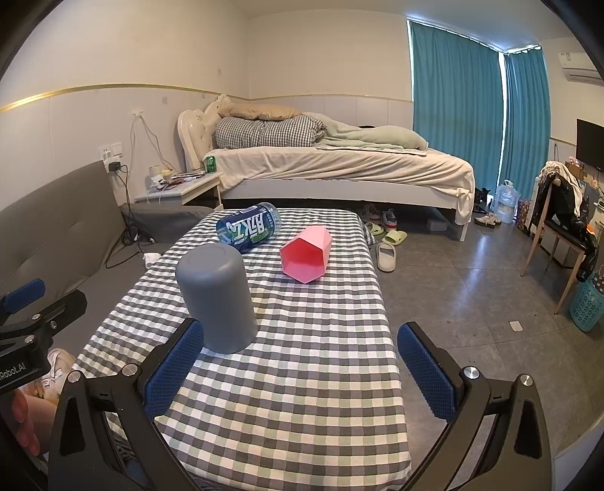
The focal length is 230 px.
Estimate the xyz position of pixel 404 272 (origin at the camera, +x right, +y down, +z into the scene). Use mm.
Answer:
(566, 108, 1196)

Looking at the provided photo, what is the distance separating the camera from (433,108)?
7.362ft

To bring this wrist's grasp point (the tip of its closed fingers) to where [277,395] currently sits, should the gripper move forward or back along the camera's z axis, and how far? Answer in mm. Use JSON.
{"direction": "forward", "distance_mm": 54}

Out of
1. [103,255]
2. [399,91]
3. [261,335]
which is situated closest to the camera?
[261,335]

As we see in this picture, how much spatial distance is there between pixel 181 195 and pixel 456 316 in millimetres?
1479

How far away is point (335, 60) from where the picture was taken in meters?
2.156

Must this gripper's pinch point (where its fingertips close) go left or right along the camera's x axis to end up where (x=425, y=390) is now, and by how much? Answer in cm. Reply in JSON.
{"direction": "right", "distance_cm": 4.7}

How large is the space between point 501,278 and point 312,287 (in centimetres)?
147.0

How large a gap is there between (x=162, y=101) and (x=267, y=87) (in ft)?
5.825

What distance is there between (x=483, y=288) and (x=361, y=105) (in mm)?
2484

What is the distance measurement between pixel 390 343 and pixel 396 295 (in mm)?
890

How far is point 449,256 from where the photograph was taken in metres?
1.324

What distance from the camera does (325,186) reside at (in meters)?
1.467

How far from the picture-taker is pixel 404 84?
2171 mm

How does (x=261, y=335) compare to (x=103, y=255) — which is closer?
(x=261, y=335)

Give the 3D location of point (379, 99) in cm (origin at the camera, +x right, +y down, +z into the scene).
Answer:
(96.8, -192.1, 233.3)

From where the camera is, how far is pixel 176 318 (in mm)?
267

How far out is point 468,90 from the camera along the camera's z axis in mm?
1958

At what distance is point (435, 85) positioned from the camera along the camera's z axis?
206.8cm

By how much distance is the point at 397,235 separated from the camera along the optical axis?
4.916 feet

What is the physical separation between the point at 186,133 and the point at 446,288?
76.38 inches

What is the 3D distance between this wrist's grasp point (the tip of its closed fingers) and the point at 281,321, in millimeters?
149

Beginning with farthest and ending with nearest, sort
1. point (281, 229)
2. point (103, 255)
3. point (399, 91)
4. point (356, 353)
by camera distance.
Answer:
point (399, 91) > point (103, 255) > point (281, 229) > point (356, 353)

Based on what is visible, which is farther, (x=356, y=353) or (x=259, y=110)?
(x=259, y=110)

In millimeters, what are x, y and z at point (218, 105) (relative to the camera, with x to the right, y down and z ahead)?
(-785, -1379, 1762)

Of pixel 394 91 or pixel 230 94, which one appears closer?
pixel 230 94

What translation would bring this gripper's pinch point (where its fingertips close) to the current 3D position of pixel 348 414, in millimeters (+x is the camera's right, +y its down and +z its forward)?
(40, 103, 35)
